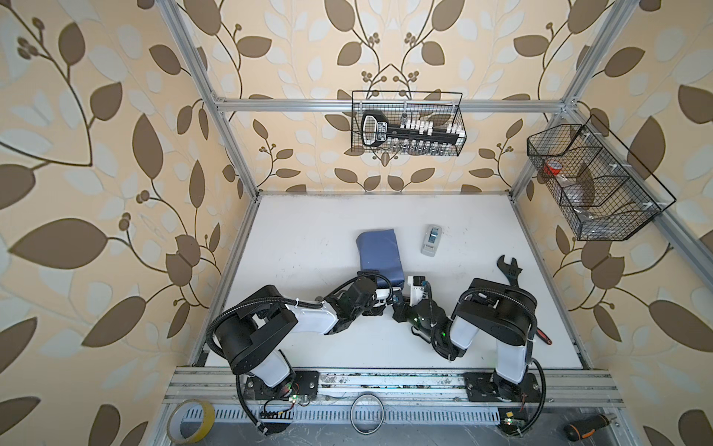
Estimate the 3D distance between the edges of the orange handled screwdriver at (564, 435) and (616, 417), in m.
0.16
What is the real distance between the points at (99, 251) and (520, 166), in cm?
136.2
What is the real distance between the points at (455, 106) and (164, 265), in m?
1.00
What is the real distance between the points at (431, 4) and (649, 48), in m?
0.55
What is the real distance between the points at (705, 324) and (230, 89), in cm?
136.2
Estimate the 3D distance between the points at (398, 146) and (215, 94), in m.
0.64
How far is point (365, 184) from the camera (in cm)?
123.5
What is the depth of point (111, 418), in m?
0.61
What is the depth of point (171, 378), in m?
0.77
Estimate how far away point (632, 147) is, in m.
0.72
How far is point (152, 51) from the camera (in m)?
0.70
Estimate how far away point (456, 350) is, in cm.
69.6
